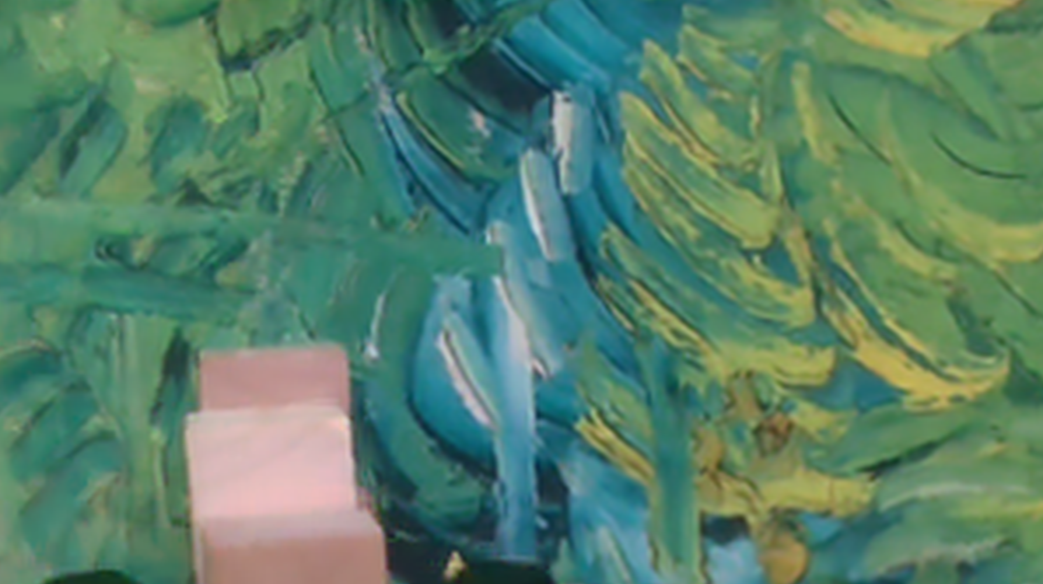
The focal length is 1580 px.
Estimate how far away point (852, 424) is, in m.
0.356
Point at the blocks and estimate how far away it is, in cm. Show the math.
Position in the image: (285, 487)
Edges: (189, 507), (364, 493)
Size in pixels = √((364 − 189)² + (507 − 493)²) = 176 px
Real size ≈ 3.1 cm
Depth = focal length × real size / size in pixels = 1580 × 3.1 / 176 = 27.8 cm
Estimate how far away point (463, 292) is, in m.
0.352
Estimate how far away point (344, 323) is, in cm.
35.0
